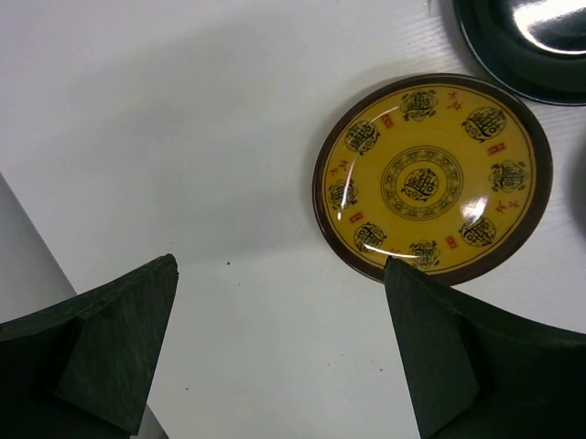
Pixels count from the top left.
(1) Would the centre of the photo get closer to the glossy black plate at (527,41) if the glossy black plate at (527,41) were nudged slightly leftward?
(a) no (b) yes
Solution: b
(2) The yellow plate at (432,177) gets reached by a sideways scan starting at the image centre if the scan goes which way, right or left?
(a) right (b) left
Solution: a
